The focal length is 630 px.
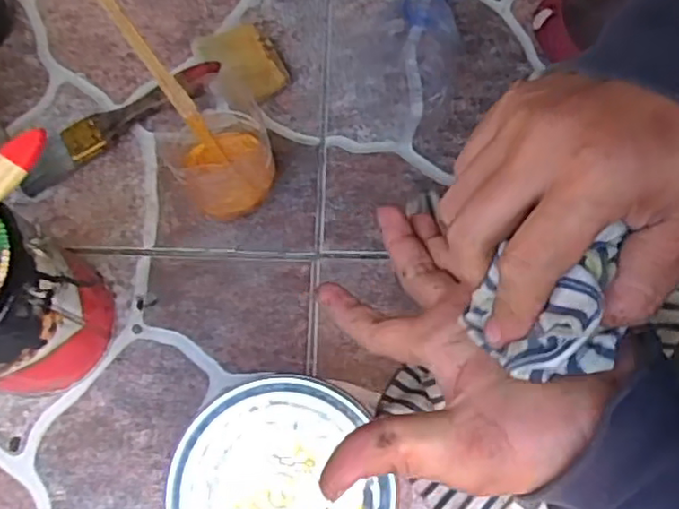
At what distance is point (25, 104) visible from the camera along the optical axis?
19.88 inches

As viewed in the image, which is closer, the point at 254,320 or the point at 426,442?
the point at 426,442

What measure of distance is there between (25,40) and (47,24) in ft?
0.077

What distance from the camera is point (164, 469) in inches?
16.35

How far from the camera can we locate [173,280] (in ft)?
1.489

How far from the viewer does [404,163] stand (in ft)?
1.573

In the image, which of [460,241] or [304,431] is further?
[304,431]

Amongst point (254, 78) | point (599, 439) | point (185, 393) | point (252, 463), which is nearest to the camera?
point (599, 439)

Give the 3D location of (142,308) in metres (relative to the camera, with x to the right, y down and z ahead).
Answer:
(-0.141, 0.039, 0.448)

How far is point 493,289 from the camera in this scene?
0.237 meters

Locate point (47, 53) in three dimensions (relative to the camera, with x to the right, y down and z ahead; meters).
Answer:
(-0.243, -0.168, 0.523)

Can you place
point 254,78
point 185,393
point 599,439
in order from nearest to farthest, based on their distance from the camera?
point 599,439 → point 185,393 → point 254,78

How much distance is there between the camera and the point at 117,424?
0.424 m

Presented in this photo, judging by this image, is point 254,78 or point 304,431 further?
point 254,78

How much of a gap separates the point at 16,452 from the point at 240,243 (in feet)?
0.675

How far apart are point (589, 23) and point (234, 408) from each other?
0.379 metres

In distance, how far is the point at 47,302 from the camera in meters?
0.347

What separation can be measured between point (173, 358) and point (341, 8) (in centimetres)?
31.6

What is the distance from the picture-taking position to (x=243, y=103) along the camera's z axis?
49.2 centimetres

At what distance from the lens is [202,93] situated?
0.496 meters

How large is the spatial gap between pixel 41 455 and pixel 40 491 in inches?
0.89

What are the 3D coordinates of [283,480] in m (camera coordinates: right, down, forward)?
(-0.026, 0.106, 0.295)

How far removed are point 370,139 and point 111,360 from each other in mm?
250
